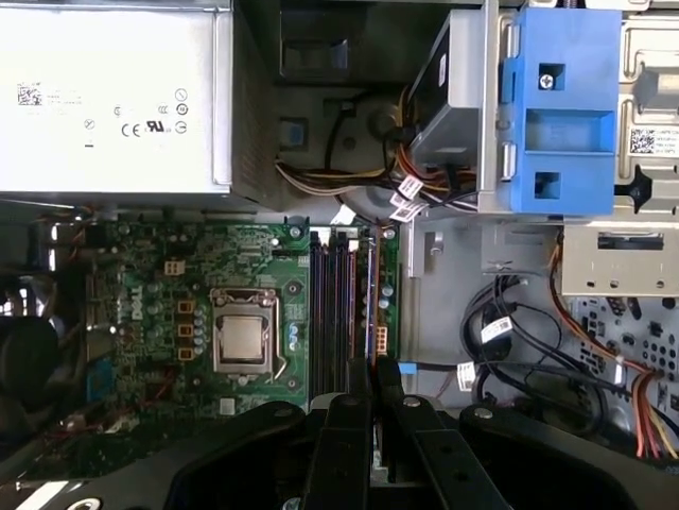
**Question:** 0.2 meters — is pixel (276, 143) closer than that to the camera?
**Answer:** No.

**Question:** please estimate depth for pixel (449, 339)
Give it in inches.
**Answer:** Approximately 13.7 inches.

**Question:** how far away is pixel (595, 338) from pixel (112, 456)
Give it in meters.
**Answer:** Approximately 0.358 meters.

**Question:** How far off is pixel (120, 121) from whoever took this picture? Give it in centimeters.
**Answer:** Approximately 17.8 centimeters.

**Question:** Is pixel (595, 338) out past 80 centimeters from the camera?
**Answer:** No.

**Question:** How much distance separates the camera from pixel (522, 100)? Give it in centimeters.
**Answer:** Approximately 16.8 centimeters.

